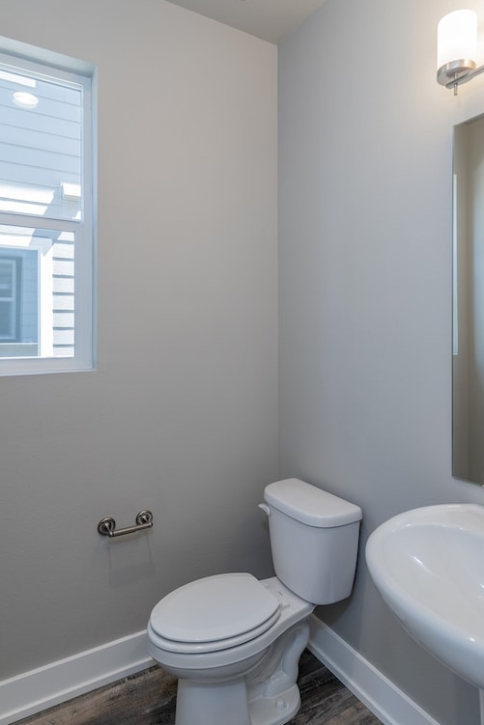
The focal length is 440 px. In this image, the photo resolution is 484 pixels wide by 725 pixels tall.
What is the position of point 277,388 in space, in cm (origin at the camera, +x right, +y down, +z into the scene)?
(17, 12, 212)

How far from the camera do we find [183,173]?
5.99ft

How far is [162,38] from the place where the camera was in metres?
1.75

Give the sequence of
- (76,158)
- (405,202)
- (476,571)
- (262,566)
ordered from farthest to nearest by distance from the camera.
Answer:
(262,566) → (76,158) → (405,202) → (476,571)

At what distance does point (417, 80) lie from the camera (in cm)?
136

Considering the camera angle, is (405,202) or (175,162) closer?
(405,202)

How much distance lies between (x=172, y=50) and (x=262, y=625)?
7.15ft

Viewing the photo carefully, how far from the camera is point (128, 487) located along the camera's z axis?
1.79 m

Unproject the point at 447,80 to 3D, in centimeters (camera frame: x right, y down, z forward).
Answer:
(58, -79, 118)

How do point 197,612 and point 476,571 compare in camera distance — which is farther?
point 197,612

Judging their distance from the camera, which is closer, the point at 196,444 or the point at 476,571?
the point at 476,571

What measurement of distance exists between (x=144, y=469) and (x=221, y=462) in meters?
0.35

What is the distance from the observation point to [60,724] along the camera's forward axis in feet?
5.24

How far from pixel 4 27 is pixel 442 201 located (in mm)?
1584

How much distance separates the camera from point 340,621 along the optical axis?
5.91 ft

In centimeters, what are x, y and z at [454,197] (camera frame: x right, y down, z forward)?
(63, -49, 127)

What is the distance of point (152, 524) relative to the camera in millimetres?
1821

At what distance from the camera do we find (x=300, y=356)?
6.44ft

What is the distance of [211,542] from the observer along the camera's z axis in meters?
1.98

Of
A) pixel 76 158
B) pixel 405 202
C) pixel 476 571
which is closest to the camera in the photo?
pixel 476 571

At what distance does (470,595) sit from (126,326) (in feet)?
4.58

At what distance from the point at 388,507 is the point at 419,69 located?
1.46 metres

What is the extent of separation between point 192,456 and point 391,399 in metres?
0.88
